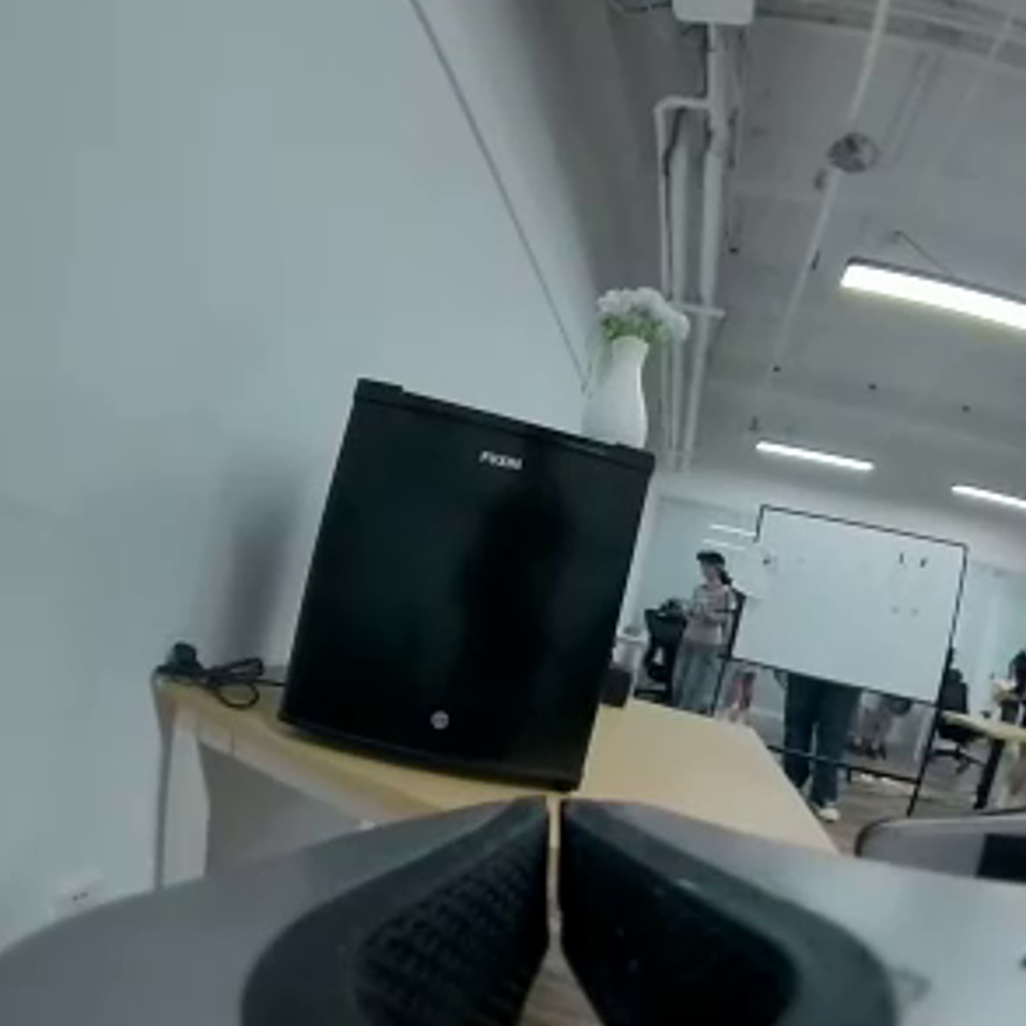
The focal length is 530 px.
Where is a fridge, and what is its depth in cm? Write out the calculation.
Position in the image: (467, 632)
Edges: (423, 765), (506, 417)
Size in pixels = √((506 - 423)² + (765 - 417)²) = 358 px
Actual size ≈ 47.2 cm
Distance = focal length · actual size / size in pixels = 530 · 47.2 / 358 = 69.9 cm
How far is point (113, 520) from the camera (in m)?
0.592
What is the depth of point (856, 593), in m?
2.740
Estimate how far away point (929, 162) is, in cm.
221.5
